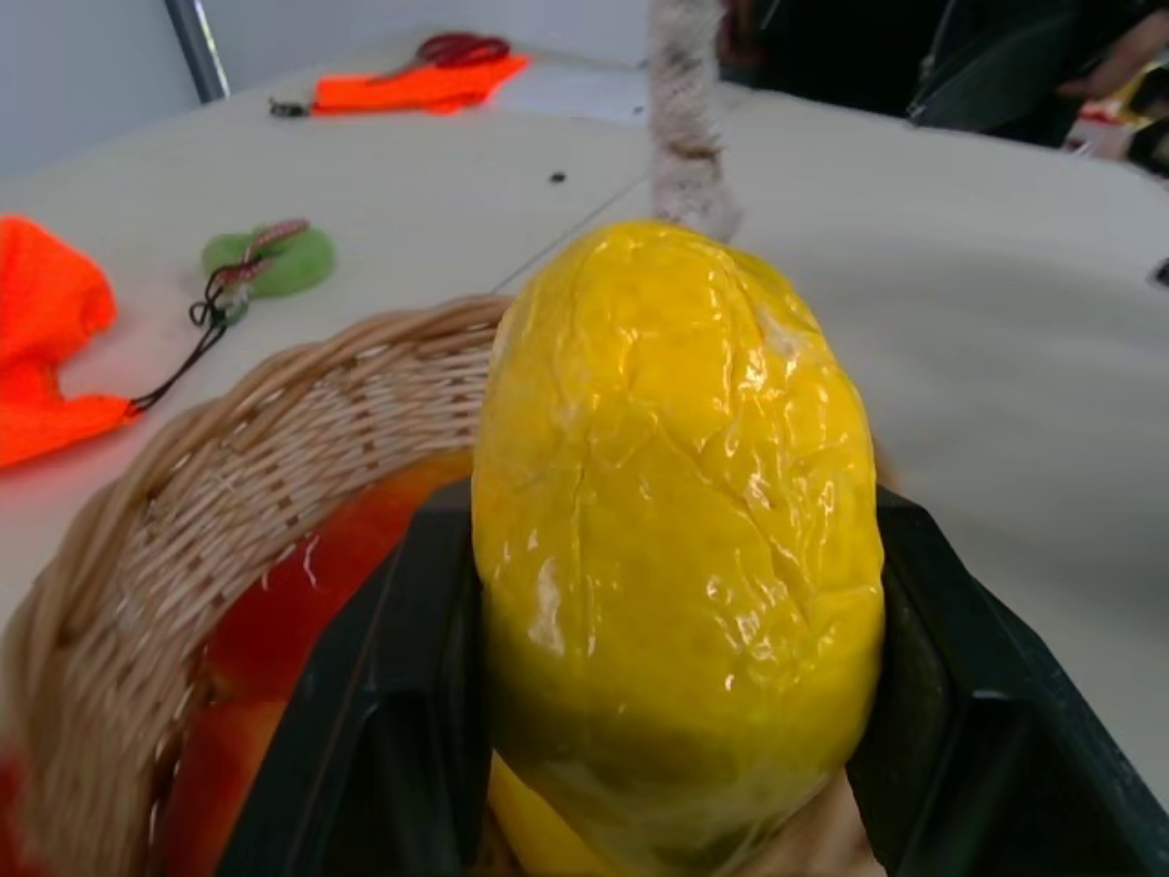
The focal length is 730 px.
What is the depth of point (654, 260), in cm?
7.3
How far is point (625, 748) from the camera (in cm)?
6.2
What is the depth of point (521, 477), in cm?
6.8
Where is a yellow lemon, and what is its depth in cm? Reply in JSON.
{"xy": [678, 547], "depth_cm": 6.2}
